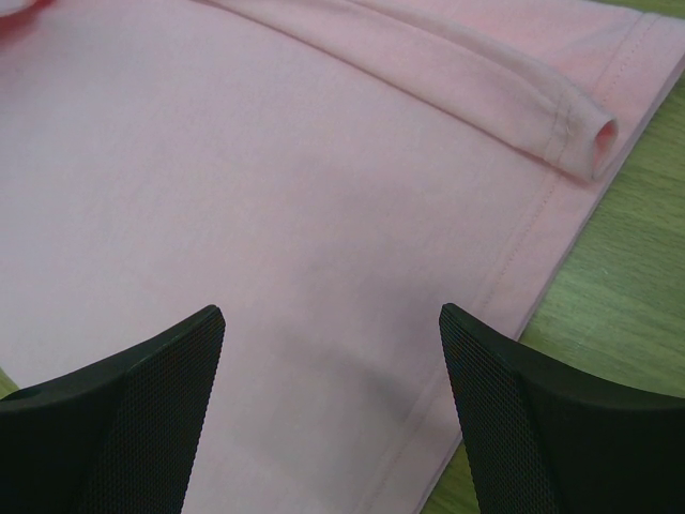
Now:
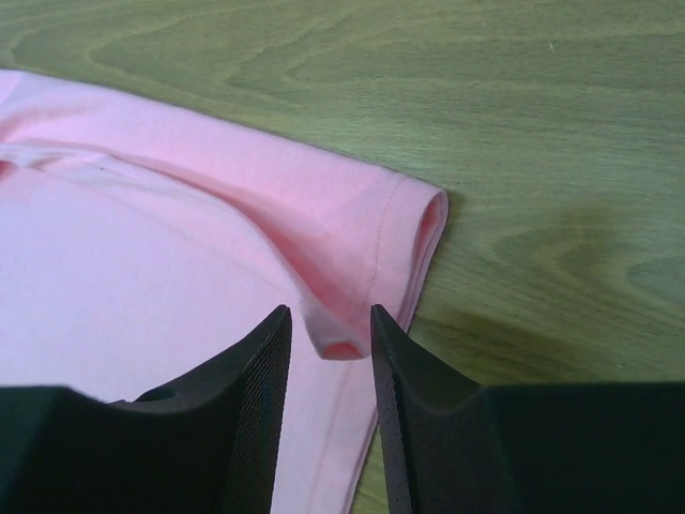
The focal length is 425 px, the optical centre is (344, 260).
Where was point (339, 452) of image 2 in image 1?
[504, 299]
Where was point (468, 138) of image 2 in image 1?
out of view
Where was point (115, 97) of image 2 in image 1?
out of view
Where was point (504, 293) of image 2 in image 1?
out of view
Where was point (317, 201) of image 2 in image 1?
[537, 38]
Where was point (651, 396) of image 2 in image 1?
on the gripper
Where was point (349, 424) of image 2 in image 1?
[522, 270]
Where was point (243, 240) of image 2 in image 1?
[434, 68]
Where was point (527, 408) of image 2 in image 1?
on the gripper
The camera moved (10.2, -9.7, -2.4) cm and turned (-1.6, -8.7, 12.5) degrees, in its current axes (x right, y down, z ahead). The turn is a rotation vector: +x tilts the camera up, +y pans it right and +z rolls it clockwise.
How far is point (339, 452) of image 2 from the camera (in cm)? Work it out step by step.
In image 1: (504, 299)
Lens distortion: small
With the camera's turn undone = (504, 299) rotated by (1.6, 8.7, -12.5) degrees = (586, 244)
Parallax in x = 586 - 339 = 247 px
Pixels from centre = 586 - 344 = 242 px
Depth = (focal length × move right - pixels from centre × move ahead) / parallax = (425 × 10.2 - 242 × (-2.4)) / 247 = (4335 - (-580.8)) / 247 = 4915.8 / 247 = 19.9 cm
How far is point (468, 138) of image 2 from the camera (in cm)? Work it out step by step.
In image 1: out of view, so can't triangulate
Depth by eye ≈ 17.0 cm
